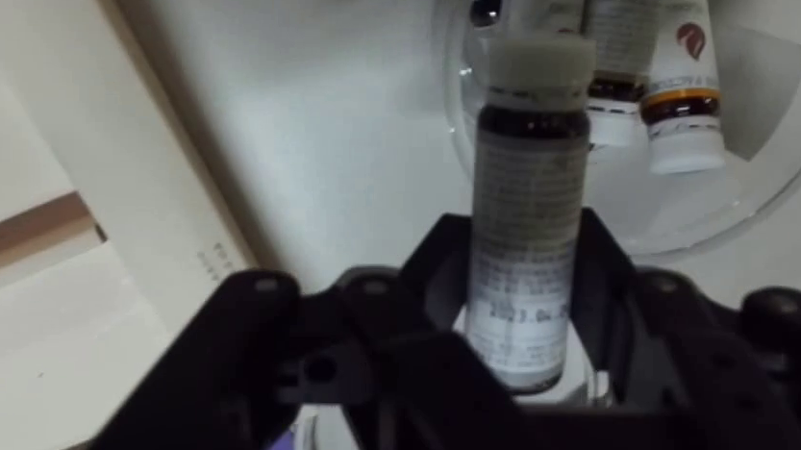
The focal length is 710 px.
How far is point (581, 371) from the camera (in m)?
0.30
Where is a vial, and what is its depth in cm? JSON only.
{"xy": [533, 128], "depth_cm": 14.7}
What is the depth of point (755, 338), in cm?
11.9
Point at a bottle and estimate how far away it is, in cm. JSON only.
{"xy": [683, 89], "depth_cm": 22.5}
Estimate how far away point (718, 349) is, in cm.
10.0
